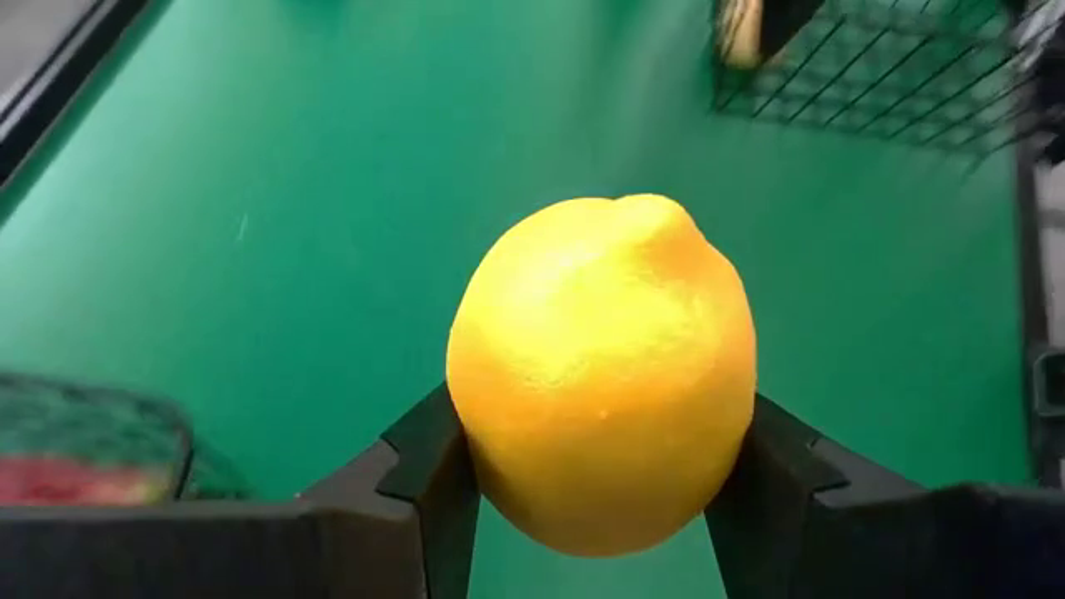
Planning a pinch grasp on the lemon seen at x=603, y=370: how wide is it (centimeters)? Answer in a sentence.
In reality, the lemon seen at x=603, y=370 is 4.7 cm wide.

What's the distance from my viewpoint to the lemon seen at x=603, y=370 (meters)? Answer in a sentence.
Along the camera's viewing axis, the lemon seen at x=603, y=370 is 0.070 m out.

